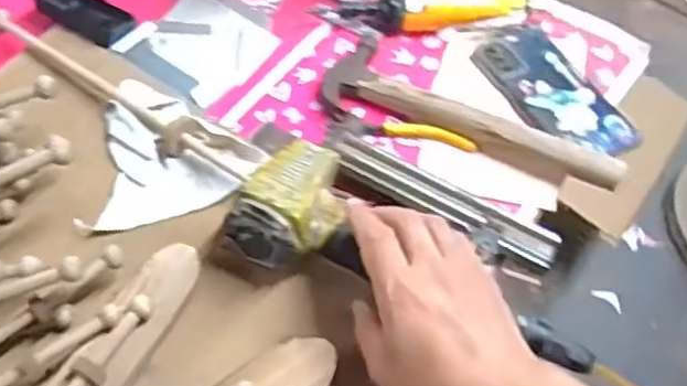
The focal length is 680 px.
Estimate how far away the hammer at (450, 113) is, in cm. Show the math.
Edges: (348, 53), (612, 190)
True size across the view ≈ 27.6 cm
Apparent size = √((612 − 348)² + (190 − 53)²) = 297 px
Depth = focal length × true size ÷ apparent size = 680 × 27.6 ÷ 297 = 63.2 cm
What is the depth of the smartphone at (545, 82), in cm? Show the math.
Edges: (493, 32), (613, 157)
True size across the view ≈ 16.3 cm
Apparent size = √((613 − 493)² + (157 − 32)²) = 173 px
Depth = focal length × true size ÷ apparent size = 680 × 16.3 ÷ 173 = 64.1 cm
